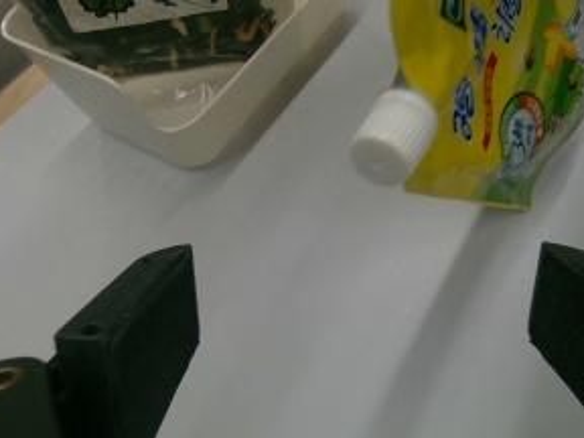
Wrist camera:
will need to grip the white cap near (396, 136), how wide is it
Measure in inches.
0.7in

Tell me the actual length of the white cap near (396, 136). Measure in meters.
0.026m

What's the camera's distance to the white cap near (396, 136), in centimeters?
11.6cm

